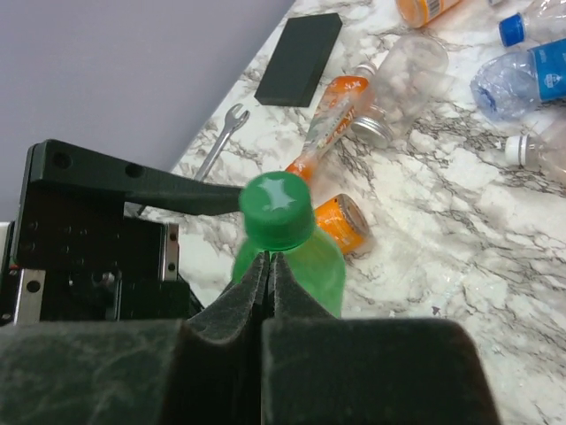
Is it wrong to say the blue-capped bottle at x=516, y=81 isn't to the left of the orange bottle at x=340, y=101?
no

Should a hand pushing the orange bottle at x=340, y=101 toward the gripper rest on its left side, camera's view?
no

Asked to hand over the left-hand one of the two as seen in the picture, which would you give, the blue-capped bottle at x=516, y=81 or the green bottle at x=279, y=225?
the green bottle

Is `depth(the green bottle at x=279, y=225) - depth(the orange bottle at x=340, y=101)` positive or negative?
negative

